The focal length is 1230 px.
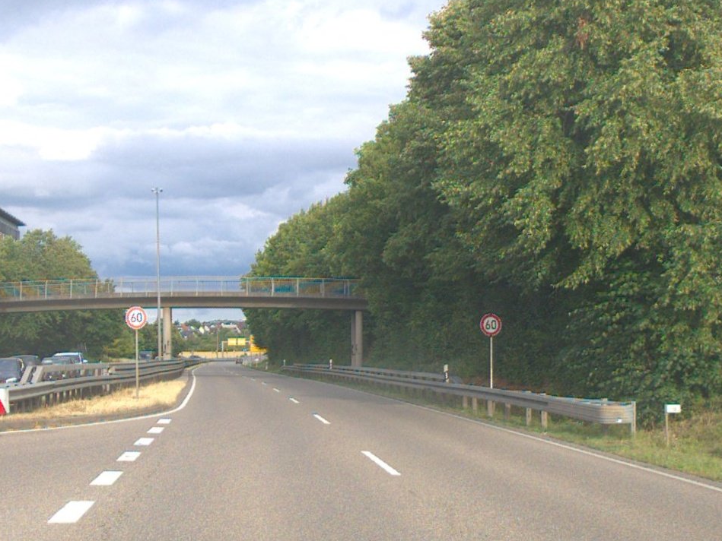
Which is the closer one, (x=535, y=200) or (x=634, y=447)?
(x=634, y=447)

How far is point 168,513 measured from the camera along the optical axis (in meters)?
11.4

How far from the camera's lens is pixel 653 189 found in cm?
2721

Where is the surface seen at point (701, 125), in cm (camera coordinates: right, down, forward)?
(690, -279, 2586)

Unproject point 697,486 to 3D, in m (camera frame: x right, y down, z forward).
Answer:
(3.93, 2.43, 14.67)

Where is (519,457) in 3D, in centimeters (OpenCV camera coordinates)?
(236, 267, 1847)

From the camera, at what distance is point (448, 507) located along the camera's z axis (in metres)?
12.3

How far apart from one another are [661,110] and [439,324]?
36.7 m

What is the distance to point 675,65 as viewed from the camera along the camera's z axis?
30.6 m

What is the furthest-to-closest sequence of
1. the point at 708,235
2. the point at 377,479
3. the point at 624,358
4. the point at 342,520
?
1. the point at 624,358
2. the point at 708,235
3. the point at 377,479
4. the point at 342,520

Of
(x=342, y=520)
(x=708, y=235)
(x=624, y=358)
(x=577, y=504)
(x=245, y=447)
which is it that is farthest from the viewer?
(x=624, y=358)

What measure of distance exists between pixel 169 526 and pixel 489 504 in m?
3.68

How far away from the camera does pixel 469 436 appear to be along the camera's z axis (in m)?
23.0

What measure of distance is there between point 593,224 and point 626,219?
724mm

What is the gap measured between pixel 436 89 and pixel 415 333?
34.3m

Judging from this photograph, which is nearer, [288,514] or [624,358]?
[288,514]

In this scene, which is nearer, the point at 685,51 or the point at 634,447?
the point at 634,447

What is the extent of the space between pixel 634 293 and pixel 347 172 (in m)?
46.1

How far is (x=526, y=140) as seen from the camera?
27.4m

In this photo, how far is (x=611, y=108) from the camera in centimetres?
2643

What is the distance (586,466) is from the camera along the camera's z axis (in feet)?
55.9

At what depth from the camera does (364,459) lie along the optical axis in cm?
1772

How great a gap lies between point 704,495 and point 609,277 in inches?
628
